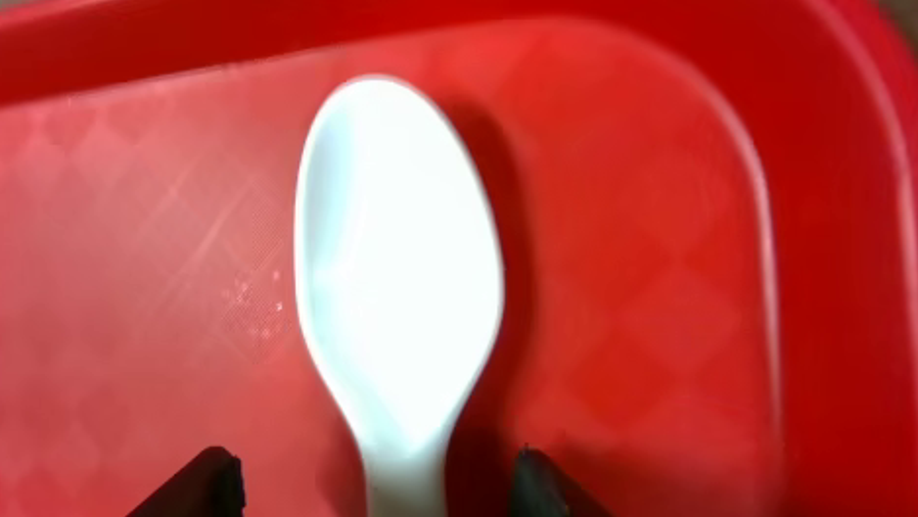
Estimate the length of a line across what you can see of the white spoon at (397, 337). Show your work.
True size ≈ 3.1 cm
Opposite edges: (305, 341), (495, 334)
Size in the image = sqrt((495 - 305)^2 + (341 - 334)^2) = 190 px
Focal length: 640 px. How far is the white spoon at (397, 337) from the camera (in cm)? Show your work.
Distance from the camera = focal length * true size / size in the image = 640 * 3.1 / 190 = 10.4 cm
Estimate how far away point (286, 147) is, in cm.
11.6
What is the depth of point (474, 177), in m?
0.095
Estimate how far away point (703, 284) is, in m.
0.091
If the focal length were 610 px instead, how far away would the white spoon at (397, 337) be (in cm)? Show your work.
Distance from the camera = focal length * true size / size in the image = 610 * 3.1 / 190 = 10.0 cm
